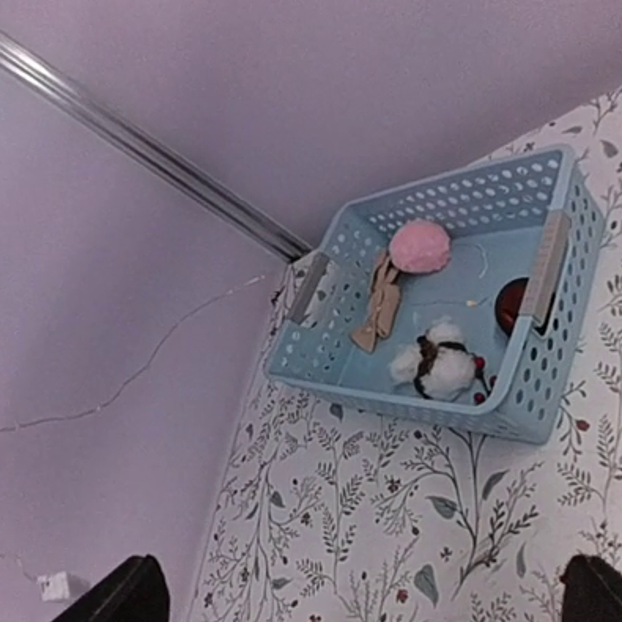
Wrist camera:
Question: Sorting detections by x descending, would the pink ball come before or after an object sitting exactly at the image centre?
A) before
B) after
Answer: A) before

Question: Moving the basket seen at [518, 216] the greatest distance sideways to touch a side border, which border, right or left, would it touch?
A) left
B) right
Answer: A) left

